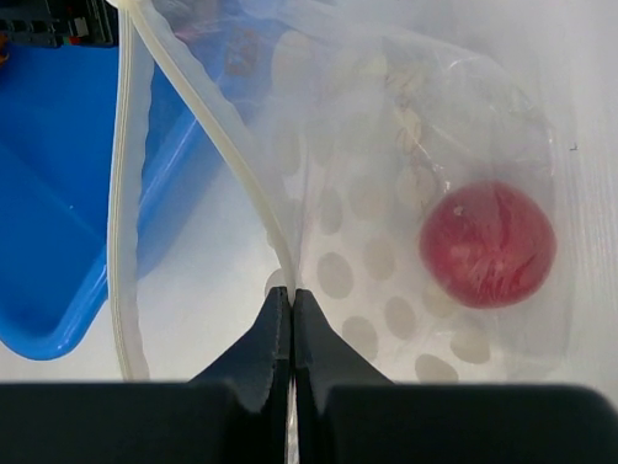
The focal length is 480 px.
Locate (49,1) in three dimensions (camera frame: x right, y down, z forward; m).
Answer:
(-0.134, -0.119, 0.244)

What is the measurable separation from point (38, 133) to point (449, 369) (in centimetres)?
40.3

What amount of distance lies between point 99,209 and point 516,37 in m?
0.35

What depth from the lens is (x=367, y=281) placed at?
35.8 cm

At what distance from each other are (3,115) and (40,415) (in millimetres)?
498

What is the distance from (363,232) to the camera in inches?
13.94

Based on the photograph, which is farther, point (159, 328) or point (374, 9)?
point (159, 328)

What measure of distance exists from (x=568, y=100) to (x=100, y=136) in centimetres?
36.1

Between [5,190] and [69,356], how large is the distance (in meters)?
0.17

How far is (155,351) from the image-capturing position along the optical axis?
16.71 inches

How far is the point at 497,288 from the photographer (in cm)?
33.6

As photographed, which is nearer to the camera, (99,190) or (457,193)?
(457,193)

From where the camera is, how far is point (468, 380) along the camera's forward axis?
35.1cm

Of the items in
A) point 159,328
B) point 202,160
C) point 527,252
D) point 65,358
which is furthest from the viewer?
point 65,358

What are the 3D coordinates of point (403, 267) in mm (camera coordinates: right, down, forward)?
(68, 26, 353)

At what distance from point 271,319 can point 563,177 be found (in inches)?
10.88

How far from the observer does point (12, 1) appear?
25.1 centimetres

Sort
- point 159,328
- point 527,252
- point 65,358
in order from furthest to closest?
point 65,358 > point 159,328 > point 527,252

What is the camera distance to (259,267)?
38.8cm

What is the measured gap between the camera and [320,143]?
34.8cm

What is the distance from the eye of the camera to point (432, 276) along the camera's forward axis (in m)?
0.35

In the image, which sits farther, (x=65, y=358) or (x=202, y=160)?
(x=65, y=358)

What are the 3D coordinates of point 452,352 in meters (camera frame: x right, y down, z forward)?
(0.104, 0.088, 0.352)
